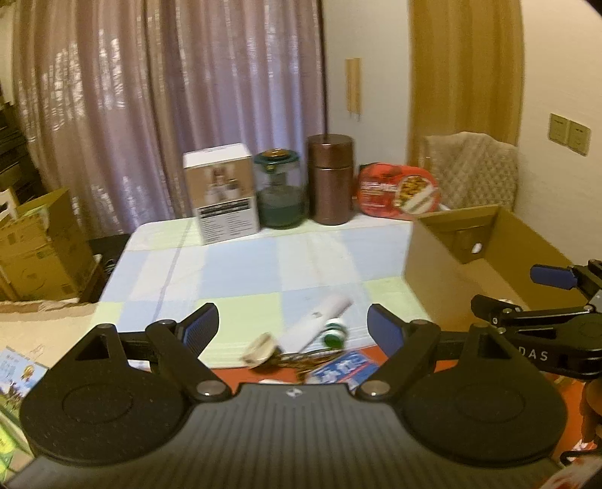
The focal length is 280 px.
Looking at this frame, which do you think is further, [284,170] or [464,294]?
[284,170]

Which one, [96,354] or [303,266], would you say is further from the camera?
[303,266]

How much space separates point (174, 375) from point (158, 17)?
149.5cm

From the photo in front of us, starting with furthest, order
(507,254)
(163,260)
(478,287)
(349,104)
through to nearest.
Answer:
(349,104) > (163,260) > (507,254) > (478,287)

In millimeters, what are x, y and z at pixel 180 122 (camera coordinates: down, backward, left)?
(-596, -1252, 574)

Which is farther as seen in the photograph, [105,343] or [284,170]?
[284,170]

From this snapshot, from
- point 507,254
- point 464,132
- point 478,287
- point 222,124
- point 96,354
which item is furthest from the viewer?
point 222,124

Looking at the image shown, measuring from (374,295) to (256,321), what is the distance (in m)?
0.197

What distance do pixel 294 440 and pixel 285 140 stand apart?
1483 millimetres

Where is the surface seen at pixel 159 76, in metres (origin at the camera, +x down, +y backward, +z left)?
(-0.773, -1.056, 0.638)

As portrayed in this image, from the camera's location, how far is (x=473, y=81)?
606 millimetres

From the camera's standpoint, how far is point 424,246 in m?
0.390

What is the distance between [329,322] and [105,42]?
1.615 meters

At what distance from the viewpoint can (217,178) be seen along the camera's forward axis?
1.745ft

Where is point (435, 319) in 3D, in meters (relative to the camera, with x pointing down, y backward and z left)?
(0.120, -0.381, -0.214)

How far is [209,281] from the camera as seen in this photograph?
50.1cm

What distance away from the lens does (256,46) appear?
44.36 inches

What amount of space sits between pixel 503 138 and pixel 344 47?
2.327ft

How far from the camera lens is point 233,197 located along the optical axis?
566 mm

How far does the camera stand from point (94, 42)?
0.899 m

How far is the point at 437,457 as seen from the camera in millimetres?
36

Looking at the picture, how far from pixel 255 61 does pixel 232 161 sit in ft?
3.176

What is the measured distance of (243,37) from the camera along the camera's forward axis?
3.602 feet
